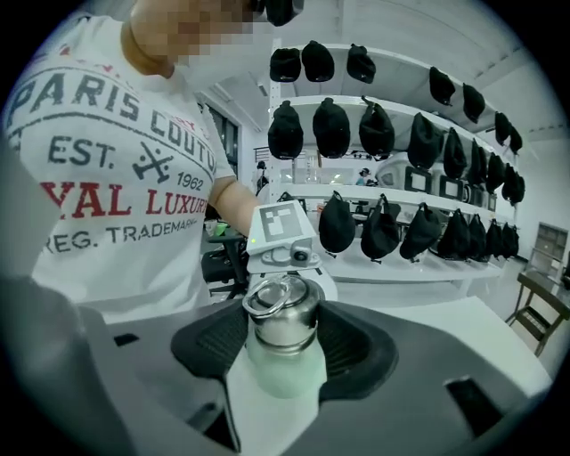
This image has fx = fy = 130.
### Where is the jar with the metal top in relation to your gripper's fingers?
The jar is between your two dark gripper fingers.

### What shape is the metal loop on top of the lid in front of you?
Round, like a ring

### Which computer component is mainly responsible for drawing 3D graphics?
The graphics card (GPU)

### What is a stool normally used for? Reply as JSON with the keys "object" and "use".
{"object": "stool", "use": "sitting on"}

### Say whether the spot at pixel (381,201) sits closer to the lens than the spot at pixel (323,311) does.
No

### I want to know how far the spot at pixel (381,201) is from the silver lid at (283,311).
About 581 millimeters

